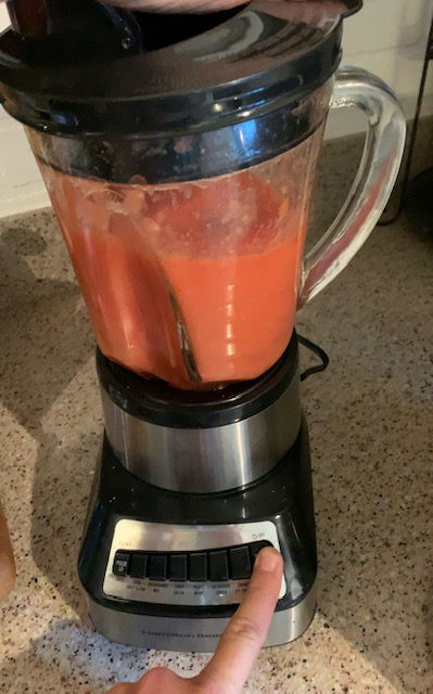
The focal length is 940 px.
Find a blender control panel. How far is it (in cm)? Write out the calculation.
Pixel: (186, 562)
Edge pixels: (107, 568), (279, 547)
Apparent size = sqrt((279 - 107)^2 + (568 - 547)^2) = 173 px
True size ≈ 11.8 cm
Depth = focal length * true size / apparent size = 940 * 11.8 / 173 = 64.1 cm
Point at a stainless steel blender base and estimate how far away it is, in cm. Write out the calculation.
Pixel: (193, 627)
Edge pixels: (98, 629), (310, 622)
Apparent size = sqrt((310 - 98)^2 + (629 - 622)^2) = 212 px
True size ≈ 14.8 cm
Depth = focal length * true size / apparent size = 940 * 14.8 / 212 = 65.6 cm
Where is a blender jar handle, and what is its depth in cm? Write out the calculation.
Pixel: (365, 180)
Edge pixels: (300, 306), (384, 85)
Apparent size = sqrt((384 - 300)^2 + (306 - 85)^2) = 236 px
True size ≈ 16.2 cm
Depth = focal length * true size / apparent size = 940 * 16.2 / 236 = 64.5 cm
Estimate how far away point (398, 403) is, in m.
0.81
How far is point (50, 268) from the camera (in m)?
0.94
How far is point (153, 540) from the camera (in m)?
0.65
